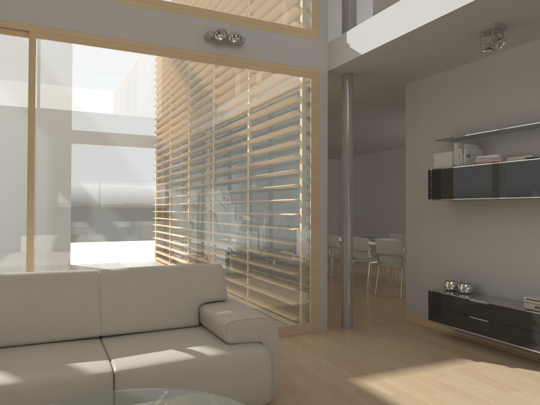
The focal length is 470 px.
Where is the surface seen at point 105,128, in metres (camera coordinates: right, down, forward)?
(-1.38, -0.62, 3.92)

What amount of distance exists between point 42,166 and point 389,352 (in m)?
3.31

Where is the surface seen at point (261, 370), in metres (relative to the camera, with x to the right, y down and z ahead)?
(-0.05, 1.01, 2.80)

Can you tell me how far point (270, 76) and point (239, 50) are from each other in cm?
39

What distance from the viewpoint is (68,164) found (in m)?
3.78

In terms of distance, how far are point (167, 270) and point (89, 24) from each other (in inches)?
85.3

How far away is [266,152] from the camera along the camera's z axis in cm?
456

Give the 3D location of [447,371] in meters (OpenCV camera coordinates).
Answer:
(1.38, 1.31, 3.63)

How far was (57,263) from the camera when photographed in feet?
12.3

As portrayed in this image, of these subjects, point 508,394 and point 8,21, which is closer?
point 508,394

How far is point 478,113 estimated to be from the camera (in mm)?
4502

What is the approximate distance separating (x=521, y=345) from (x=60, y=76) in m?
4.29

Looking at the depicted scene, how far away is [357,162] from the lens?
1249 cm

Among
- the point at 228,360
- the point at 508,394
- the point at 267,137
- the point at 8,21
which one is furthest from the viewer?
the point at 267,137

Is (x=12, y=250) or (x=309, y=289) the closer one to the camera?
(x=12, y=250)

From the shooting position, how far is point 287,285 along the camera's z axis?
4.65 meters

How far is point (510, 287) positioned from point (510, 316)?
42 centimetres

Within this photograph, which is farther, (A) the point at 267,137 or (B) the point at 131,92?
(A) the point at 267,137

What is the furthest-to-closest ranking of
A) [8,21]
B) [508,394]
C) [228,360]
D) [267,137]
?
[267,137] → [8,21] → [508,394] → [228,360]

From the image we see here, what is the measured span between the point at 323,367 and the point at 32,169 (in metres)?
2.77

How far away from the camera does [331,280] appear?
8253mm

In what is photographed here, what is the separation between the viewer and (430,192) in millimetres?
4647

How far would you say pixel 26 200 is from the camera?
12.1 feet
